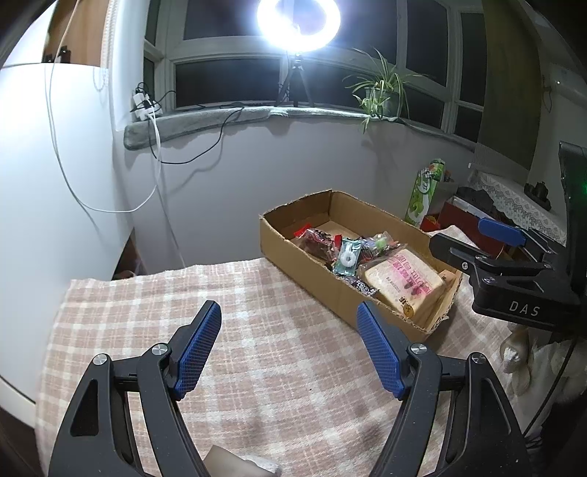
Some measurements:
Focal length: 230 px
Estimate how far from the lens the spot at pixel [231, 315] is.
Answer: ~24.7 centimetres
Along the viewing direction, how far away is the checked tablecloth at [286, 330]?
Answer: ~23.6 centimetres
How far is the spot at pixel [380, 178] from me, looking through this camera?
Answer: ~80.0 centimetres
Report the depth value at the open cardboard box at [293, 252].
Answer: ~26.3 centimetres
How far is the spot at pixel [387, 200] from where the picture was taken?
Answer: ~87.6 centimetres
